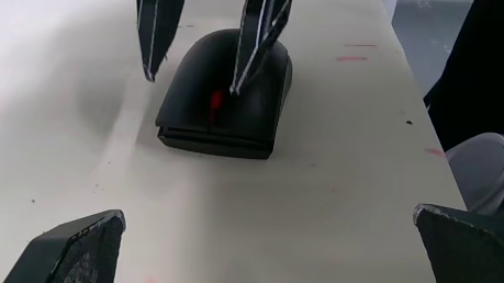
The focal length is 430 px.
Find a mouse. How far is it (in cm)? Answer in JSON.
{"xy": [203, 119], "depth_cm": 20.0}
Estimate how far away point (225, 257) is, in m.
0.17
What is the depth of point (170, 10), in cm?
19.5
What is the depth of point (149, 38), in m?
0.18
